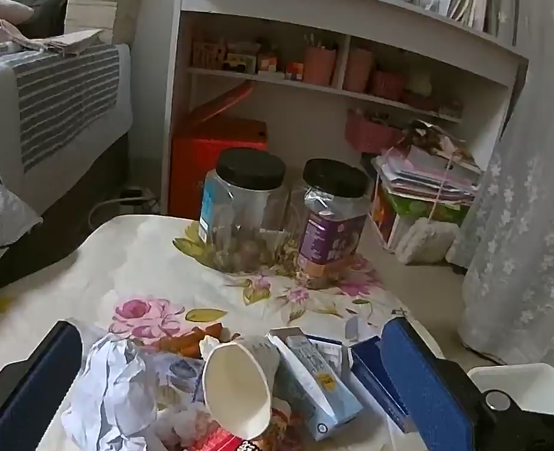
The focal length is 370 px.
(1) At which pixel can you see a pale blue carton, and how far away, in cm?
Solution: (318, 384), 31.9 centimeters
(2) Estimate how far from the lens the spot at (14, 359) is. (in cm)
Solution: About 31.0 centimeters.
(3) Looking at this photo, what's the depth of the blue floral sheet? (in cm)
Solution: Not in view.
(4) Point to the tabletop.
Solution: (131, 268)
